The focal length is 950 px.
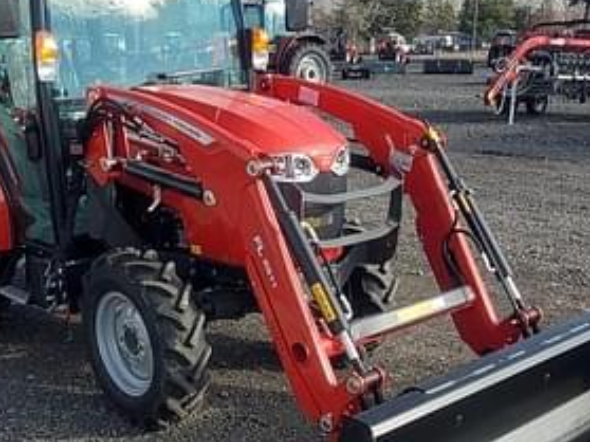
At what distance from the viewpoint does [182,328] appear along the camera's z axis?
3933mm

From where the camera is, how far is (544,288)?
6.63 metres

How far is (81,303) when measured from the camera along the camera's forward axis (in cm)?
458

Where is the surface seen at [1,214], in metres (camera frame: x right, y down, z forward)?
(-1.58, -0.03, 5.05)

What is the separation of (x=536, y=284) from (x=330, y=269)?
9.96ft

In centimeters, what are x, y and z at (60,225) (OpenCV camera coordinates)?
(-123, 2, 492)

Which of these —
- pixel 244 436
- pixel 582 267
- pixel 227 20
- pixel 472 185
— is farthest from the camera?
pixel 472 185

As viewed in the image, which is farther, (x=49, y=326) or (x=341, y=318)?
(x=49, y=326)

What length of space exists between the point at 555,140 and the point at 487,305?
39.4ft

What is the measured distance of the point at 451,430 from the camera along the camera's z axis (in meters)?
3.37

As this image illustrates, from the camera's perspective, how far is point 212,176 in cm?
407

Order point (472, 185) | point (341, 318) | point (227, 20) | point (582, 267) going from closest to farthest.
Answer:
point (341, 318) < point (227, 20) < point (582, 267) < point (472, 185)

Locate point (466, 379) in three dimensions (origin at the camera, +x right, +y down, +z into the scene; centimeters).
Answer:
(59, 55, 333)

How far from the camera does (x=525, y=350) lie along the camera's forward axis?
3.63 metres

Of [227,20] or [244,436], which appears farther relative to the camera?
[227,20]

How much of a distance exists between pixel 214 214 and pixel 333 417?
1.11m

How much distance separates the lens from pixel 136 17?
5088 millimetres

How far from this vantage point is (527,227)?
8.71 meters

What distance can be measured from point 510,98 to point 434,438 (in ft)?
52.5

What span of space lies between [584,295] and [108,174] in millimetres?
3492

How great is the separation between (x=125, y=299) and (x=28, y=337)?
5.46 ft

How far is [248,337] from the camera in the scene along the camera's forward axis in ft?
18.0
